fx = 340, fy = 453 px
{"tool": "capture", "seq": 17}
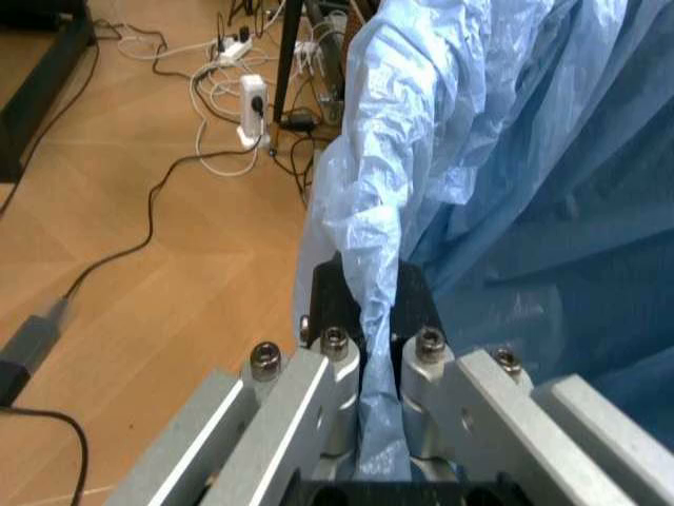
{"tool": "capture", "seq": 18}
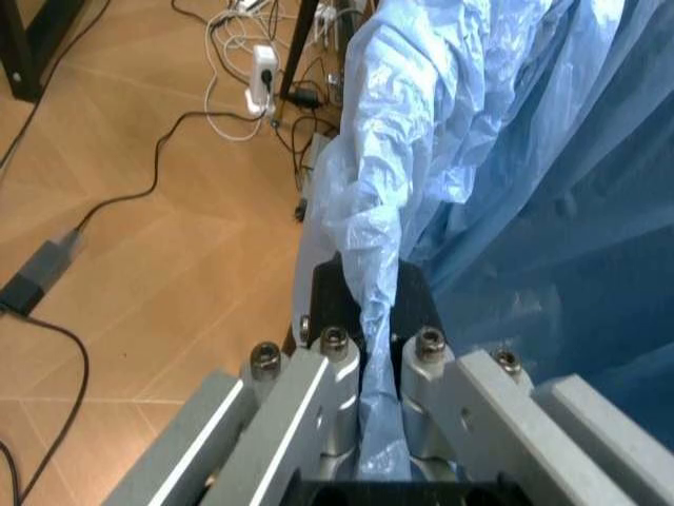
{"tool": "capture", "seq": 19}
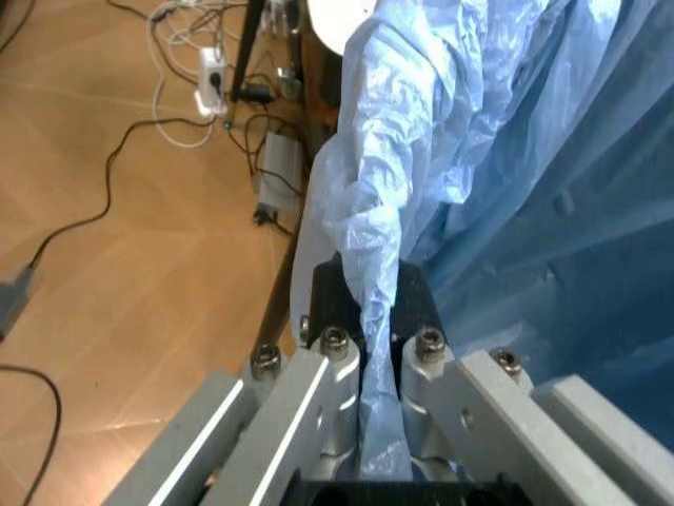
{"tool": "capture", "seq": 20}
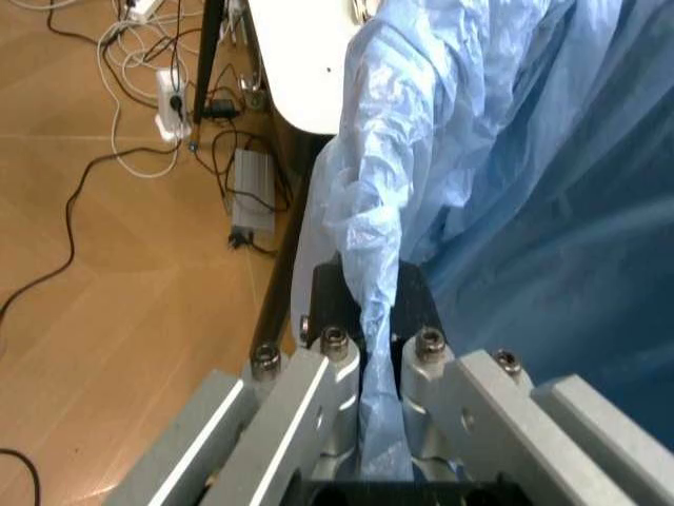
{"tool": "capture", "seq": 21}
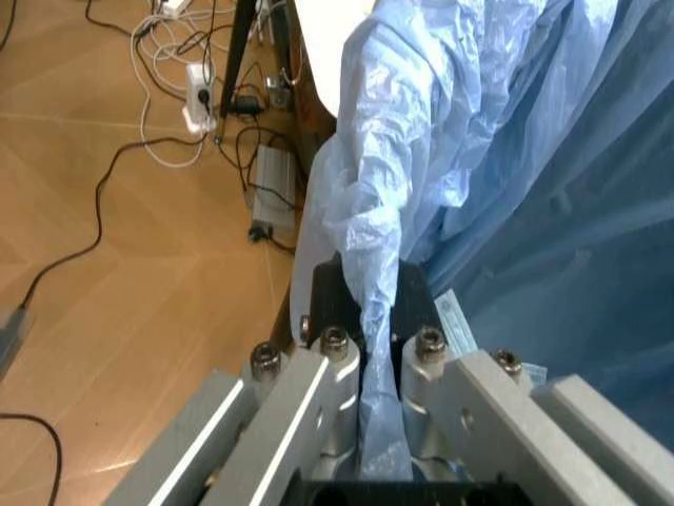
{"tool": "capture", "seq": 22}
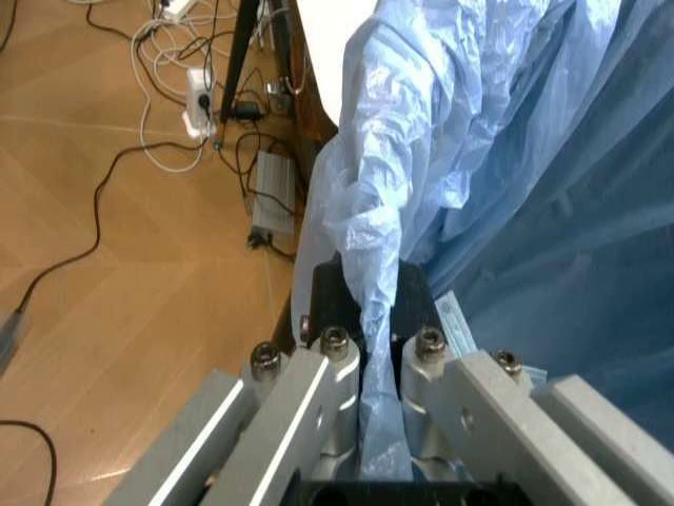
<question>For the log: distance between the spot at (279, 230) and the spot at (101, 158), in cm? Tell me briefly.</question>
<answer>About 56.2 cm apart.</answer>
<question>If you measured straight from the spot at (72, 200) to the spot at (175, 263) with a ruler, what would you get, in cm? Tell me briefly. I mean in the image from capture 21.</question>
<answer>approx 30.9 cm</answer>
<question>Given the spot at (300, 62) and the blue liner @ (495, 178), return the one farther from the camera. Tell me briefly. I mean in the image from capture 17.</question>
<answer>The farther one is the spot at (300, 62).</answer>
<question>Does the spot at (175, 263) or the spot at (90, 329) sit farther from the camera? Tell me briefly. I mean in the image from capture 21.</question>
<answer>Probably the spot at (175, 263).</answer>
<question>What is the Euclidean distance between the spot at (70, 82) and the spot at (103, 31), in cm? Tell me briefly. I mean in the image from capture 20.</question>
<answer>I get 25.3 cm.</answer>
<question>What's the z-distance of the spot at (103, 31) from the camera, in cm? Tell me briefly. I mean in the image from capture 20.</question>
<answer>That's 127.6 cm.</answer>
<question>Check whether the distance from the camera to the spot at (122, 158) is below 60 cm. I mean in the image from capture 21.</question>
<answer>No.</answer>
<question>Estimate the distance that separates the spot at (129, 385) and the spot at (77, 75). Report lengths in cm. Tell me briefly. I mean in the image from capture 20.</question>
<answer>Just about 85.9 cm.</answer>
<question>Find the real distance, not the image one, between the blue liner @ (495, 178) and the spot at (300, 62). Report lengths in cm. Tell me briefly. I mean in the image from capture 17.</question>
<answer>About 154.9 cm, straight-line.</answer>
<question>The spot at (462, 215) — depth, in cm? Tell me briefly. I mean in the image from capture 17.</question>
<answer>About 18.5 cm.</answer>
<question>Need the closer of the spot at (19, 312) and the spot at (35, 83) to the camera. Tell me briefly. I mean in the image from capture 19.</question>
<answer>It's the spot at (19, 312).</answer>
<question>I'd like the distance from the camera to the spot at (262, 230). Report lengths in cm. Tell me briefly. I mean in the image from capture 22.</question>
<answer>Estimated at 108.1 cm.</answer>
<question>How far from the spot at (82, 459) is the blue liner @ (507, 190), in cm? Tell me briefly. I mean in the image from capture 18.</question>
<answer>Just about 79.4 cm.</answer>
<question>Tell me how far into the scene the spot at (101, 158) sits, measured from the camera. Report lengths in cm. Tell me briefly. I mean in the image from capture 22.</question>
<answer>Around 102.8 cm.</answer>
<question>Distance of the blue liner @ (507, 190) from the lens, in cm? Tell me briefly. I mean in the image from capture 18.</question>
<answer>The blue liner @ (507, 190) sits about 17.6 cm away.</answer>
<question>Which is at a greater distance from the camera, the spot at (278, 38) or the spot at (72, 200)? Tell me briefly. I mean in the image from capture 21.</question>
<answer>Probably the spot at (278, 38).</answer>
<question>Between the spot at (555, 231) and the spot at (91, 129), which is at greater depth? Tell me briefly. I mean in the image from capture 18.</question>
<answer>Probably the spot at (91, 129).</answer>
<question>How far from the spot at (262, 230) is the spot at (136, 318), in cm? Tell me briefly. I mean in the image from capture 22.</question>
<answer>Close to 39.6 cm.</answer>
